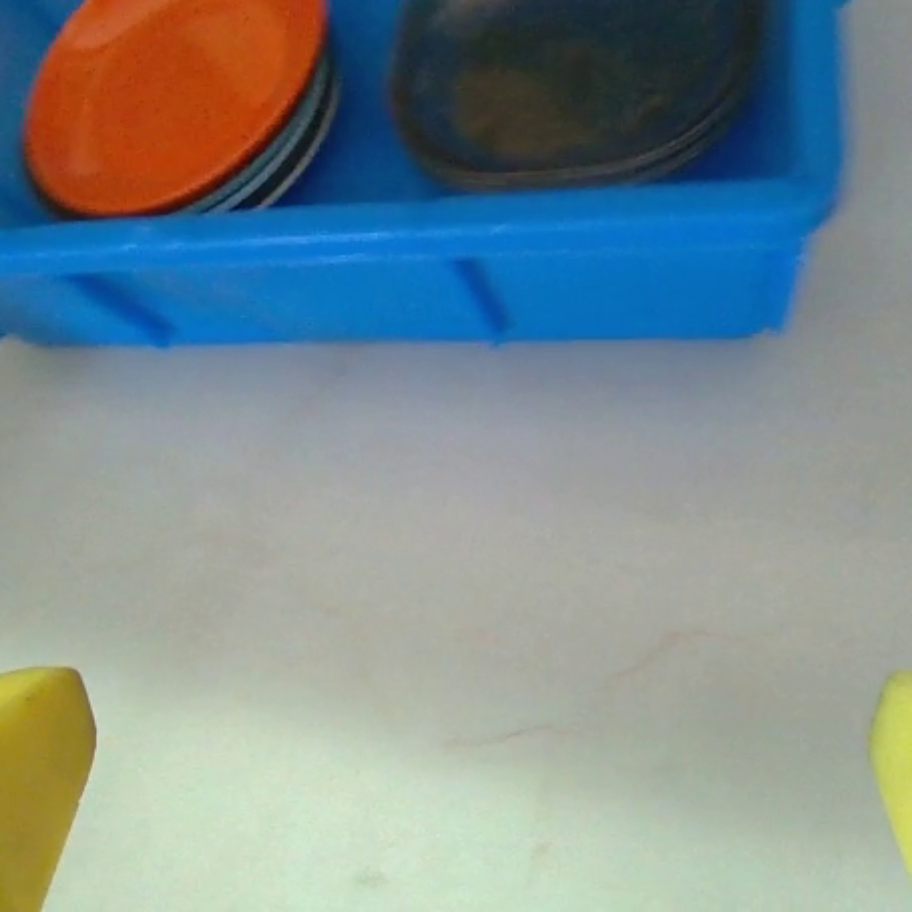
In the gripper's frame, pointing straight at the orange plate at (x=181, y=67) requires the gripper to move up.
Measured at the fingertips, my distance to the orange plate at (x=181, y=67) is 353 mm.
